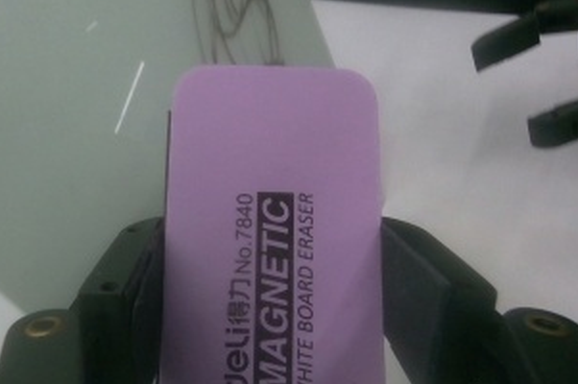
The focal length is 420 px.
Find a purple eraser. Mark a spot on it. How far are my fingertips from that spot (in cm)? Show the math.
Where the fingertips would meet: pixel (264, 250), depth ≈ 11.4 cm
Purple eraser: pixel (271, 383), depth ≈ 7.8 cm
Ahead = object depth - fingertip depth = 7.8 - 11.4 = -3.6 cm
Right of the fingertips ≈ -0.1 cm
Down from the fingertips ≈ 2.3 cm
Distance = √(ahead² + right² + down²) = √((-3.6)² + (-0.1)² + 2.3²) = 4.3 cm
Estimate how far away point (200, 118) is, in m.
0.088
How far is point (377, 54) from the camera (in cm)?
44.1
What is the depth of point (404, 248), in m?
0.078
